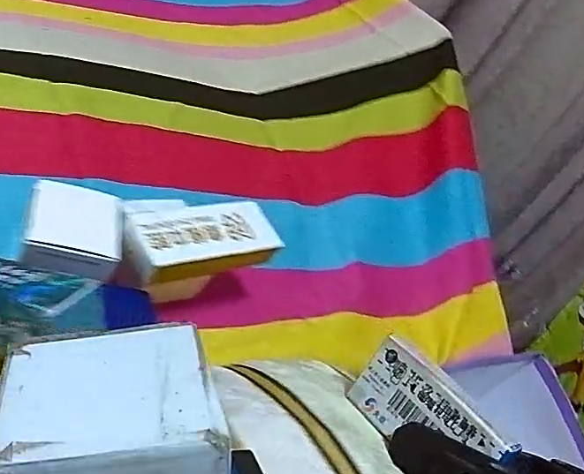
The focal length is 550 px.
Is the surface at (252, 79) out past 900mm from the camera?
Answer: No
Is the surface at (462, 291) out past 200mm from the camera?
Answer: Yes
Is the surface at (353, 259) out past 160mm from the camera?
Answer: Yes
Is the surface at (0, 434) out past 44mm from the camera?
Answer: Yes
